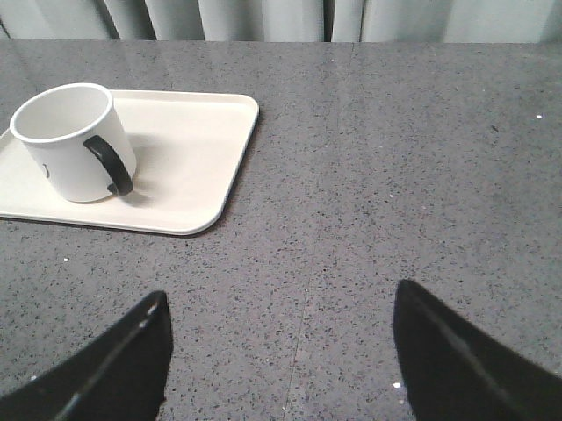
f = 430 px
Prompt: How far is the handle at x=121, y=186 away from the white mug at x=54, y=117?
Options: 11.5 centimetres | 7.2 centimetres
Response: 11.5 centimetres

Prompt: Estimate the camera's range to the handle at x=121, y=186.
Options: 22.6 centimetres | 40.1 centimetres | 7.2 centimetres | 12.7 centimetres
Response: 40.1 centimetres

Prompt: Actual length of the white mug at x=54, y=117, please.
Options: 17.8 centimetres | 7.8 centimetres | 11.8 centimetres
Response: 11.8 centimetres

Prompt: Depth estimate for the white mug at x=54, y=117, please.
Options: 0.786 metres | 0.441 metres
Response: 0.441 metres

